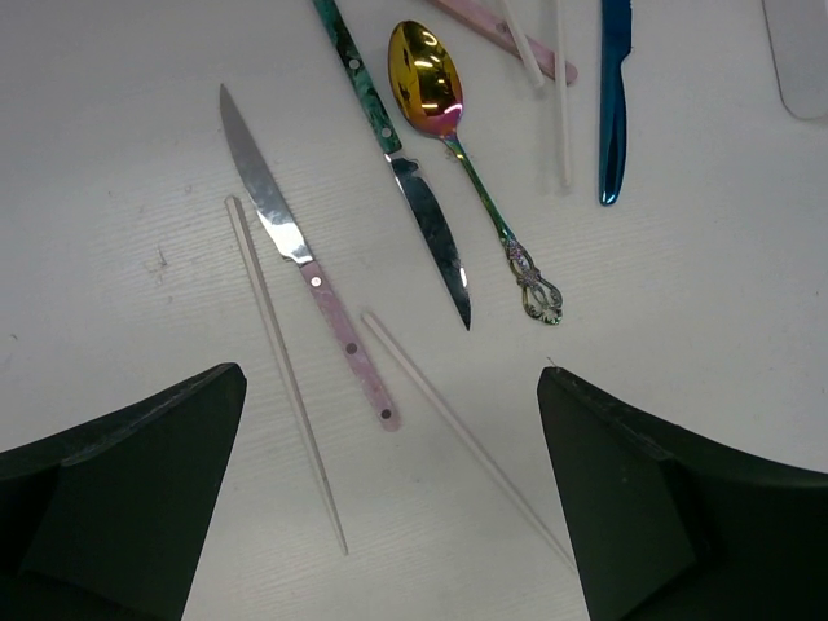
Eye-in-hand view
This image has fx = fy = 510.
Which way would a fan aimed from the gold spoon near (423, 76) at the white stick near (234, 206) push the air, right or left as seen by the camera?
Answer:
Left
Quick one: tapping the white stick near (234, 206) to move it farther from the gold spoon near (423, 76). right or left side, as seen in the image?
Answer:
Right
In a top-to-bottom list of what's in the photo, would the white stick near (234, 206) be placed ahead of the gold spoon near (423, 76)?
Answer:
No
